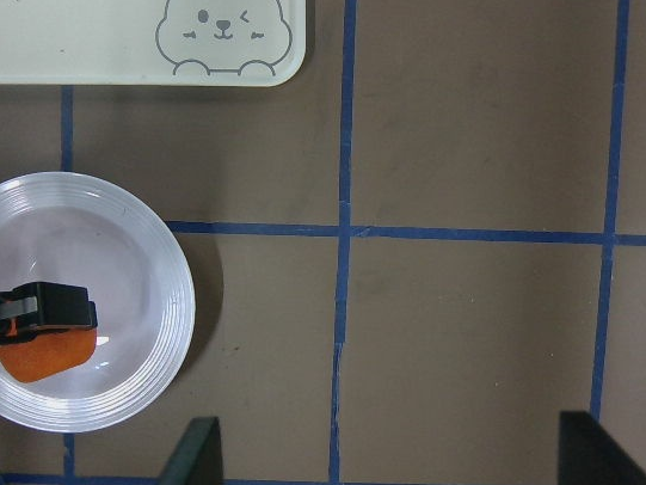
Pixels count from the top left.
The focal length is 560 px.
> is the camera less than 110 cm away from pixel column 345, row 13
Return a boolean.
true
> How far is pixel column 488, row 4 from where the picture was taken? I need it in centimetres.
46.9 cm
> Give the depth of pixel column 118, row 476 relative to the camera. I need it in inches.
20.8 in
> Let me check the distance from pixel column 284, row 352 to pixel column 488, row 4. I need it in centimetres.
35.7 cm
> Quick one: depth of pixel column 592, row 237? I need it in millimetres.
490 mm
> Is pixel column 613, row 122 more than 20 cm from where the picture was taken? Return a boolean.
true
